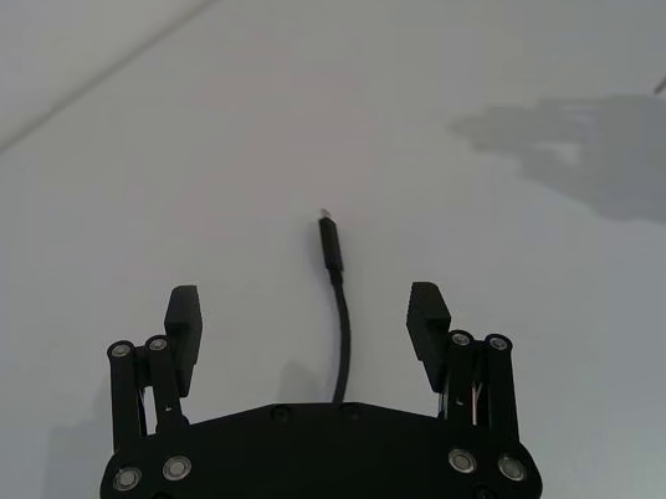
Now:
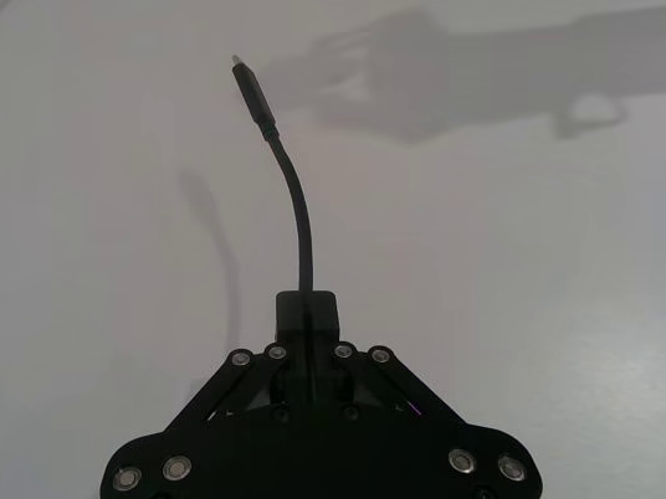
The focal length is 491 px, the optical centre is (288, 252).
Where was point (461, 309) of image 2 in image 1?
[593, 414]
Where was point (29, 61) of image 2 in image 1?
[203, 81]
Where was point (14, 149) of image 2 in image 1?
[173, 154]
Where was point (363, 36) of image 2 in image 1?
[527, 113]
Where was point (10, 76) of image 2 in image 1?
[184, 90]
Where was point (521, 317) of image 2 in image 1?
[665, 442]
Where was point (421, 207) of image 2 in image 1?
[564, 296]
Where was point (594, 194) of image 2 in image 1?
out of view
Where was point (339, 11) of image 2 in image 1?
[506, 86]
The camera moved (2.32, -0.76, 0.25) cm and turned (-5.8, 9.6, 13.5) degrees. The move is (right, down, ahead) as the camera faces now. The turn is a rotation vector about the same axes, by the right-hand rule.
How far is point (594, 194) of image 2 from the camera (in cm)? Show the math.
Same point in image 1: out of view, so can't triangulate
Estimated depth ≈ 25.2 cm
